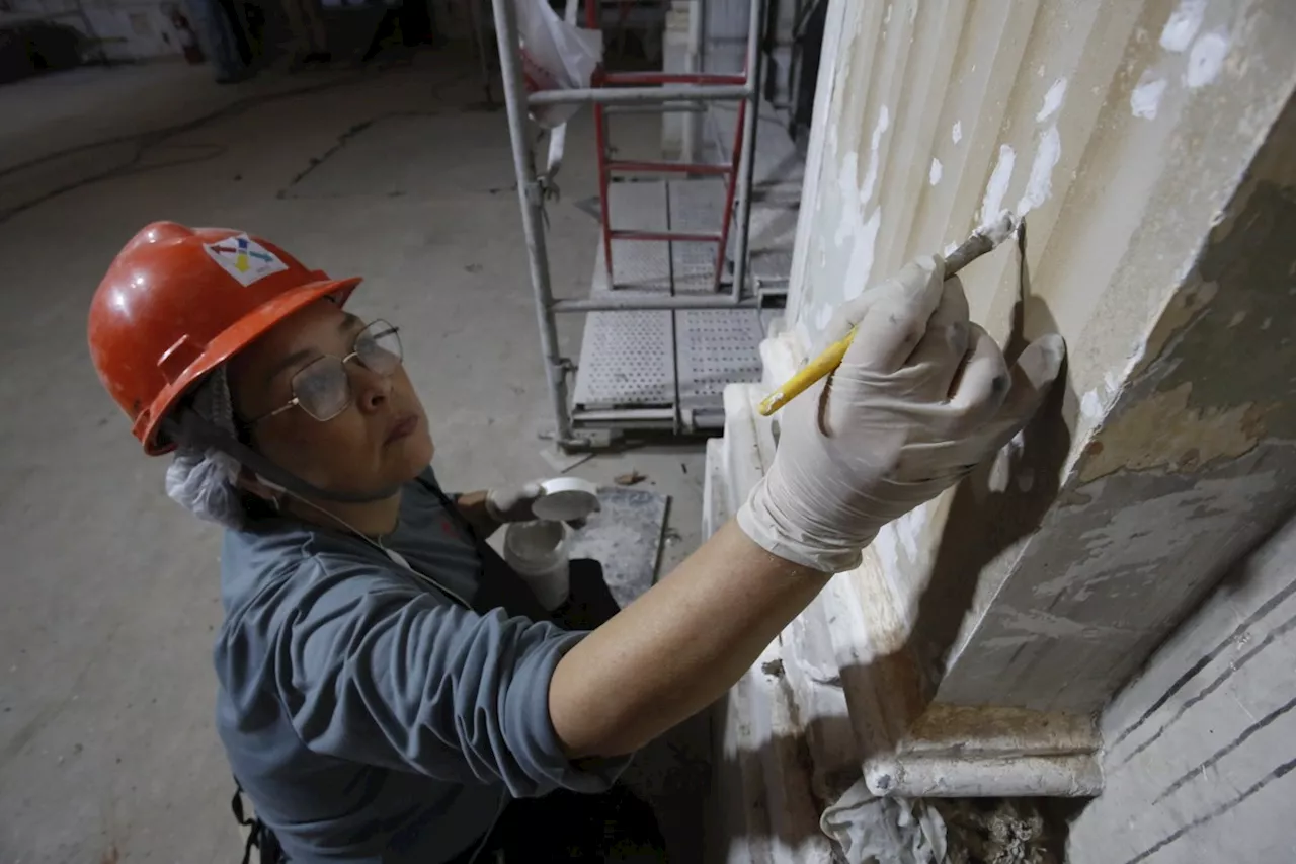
the white latex glove at 891,419 depth from viewpoint (millimeters)	481
foreground pick, the yellow-handled tool at 838,347 vs the jacket sleeve at 425,684	yellow-handled tool
pixel 449,363 depth estimate (millimeters)	2323
